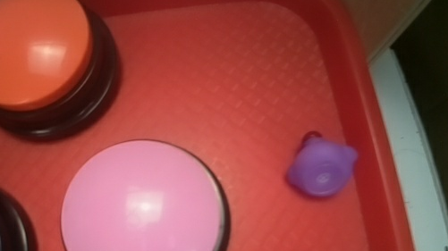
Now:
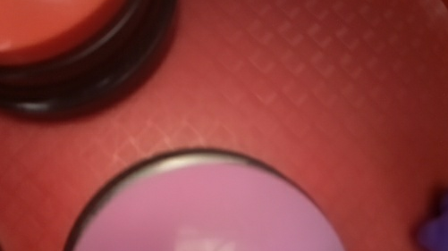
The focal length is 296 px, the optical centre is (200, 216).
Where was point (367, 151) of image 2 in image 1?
[247, 131]
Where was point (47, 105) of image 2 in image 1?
[49, 130]
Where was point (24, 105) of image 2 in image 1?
[35, 132]
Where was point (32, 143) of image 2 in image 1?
[43, 154]
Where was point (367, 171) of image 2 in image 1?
[249, 143]
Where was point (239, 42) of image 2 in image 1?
[158, 80]
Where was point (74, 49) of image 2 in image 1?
[61, 98]
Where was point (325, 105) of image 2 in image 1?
[216, 108]
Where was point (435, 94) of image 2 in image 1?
[294, 87]
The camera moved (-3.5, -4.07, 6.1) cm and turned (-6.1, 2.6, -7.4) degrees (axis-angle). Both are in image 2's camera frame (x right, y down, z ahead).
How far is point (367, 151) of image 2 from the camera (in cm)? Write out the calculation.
Same point in image 1: (247, 131)
Lens distortion: too large to triangulate
Depth ~ 10.8 cm
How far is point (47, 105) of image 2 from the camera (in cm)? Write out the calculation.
Same point in image 1: (49, 130)
Lens distortion: small
Without the rotation = (49, 130) rotated by (6.1, -2.6, 7.4) degrees = (40, 71)
Parallax in y = 71 - 105 = -34 px
Pixels from centre = 71 - 216 = -145 px
Depth = (focal length * move down - pixels from centre * move ahead) / parallax = (296 * (-4.07) - (-145) * 6.1) / (-34) = (-1204.72 - (-884.5)) / (-34) = -320.22 / (-34) = 9.4 cm
